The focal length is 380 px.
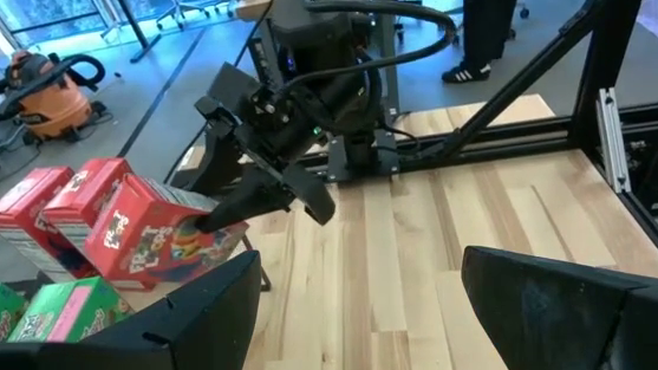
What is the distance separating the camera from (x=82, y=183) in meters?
0.332

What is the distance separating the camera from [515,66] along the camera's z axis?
258.9 centimetres

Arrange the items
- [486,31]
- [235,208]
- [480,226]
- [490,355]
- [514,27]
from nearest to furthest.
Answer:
[235,208] < [490,355] < [480,226] < [486,31] < [514,27]

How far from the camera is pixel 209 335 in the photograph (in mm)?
70

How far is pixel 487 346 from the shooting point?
1.413 ft

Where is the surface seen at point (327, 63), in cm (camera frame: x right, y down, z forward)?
(-0.1, -10.3, 32.8)

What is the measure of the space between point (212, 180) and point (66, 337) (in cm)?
18.7

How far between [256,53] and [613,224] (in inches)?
95.14

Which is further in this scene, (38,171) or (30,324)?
(38,171)

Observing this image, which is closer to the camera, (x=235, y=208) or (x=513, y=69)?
(x=235, y=208)

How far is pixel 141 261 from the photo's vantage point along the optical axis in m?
0.305

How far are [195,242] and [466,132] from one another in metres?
0.491

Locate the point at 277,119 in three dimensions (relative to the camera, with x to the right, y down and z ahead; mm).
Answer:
(-44, -55, 326)

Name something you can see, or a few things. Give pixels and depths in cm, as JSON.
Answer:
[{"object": "tilted red box", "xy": [156, 238], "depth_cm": 30.6}]

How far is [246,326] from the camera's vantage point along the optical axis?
0.091 meters

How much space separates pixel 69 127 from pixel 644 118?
3551 mm

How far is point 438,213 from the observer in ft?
1.974

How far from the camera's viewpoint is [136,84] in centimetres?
362.3
